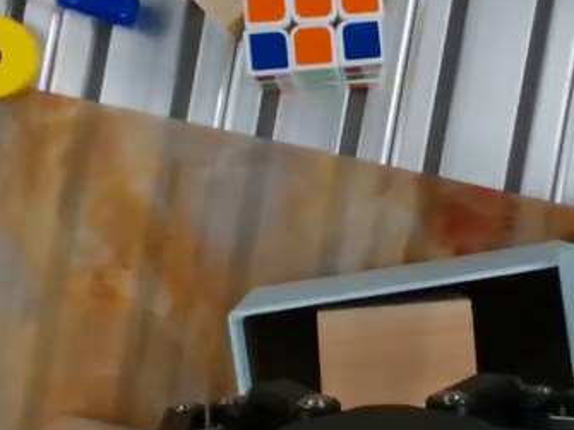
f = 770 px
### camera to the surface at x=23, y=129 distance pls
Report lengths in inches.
14.5 inches

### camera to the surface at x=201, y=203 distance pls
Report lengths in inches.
14.3 inches

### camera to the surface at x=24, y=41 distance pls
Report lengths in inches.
14.2 inches

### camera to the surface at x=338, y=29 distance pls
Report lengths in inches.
11.8 inches

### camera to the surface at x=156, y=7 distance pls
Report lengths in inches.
14.3 inches

